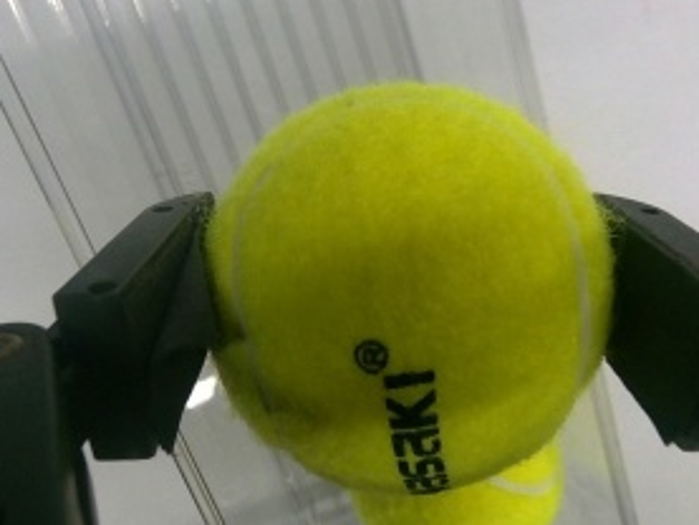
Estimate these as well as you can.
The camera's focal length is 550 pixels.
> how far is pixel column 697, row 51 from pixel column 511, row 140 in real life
That's roughly 16.2 centimeters.
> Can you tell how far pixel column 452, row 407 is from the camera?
Close to 7.6 centimeters.
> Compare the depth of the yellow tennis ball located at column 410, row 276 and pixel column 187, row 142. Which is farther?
Farther: pixel column 187, row 142
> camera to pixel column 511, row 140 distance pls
Somewhere near 7.7 centimeters.
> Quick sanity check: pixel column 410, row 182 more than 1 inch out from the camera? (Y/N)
Y
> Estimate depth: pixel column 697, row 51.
Roughly 18.9 centimeters from the viewpoint.
